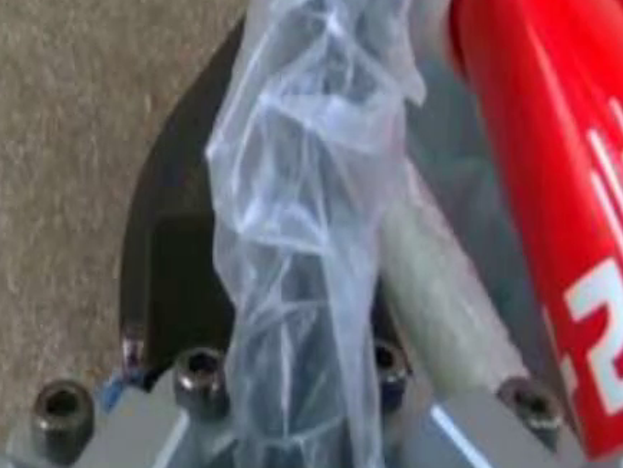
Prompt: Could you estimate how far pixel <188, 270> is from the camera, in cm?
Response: Looks like 12.3 cm.

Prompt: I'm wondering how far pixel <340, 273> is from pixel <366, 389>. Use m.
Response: Approximately 0.013 m.

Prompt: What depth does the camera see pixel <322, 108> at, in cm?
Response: About 10.6 cm from the camera.

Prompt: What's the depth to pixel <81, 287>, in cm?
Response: The depth is 36.9 cm.

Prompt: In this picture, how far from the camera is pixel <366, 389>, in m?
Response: The depth is 0.105 m.

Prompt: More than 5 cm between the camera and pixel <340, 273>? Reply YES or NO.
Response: YES

